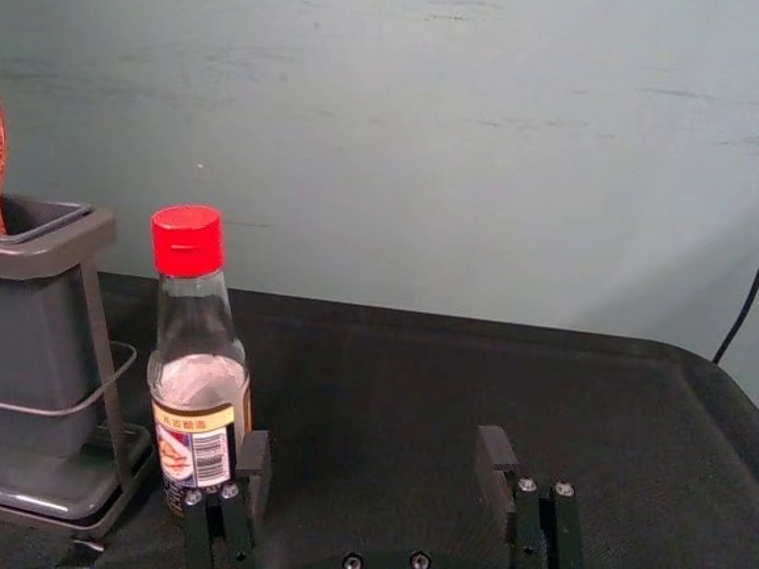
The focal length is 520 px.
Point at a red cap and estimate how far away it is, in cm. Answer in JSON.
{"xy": [185, 230], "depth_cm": 20.8}
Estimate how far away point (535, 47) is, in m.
0.681
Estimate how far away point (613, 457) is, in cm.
35.2
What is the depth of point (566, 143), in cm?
72.4
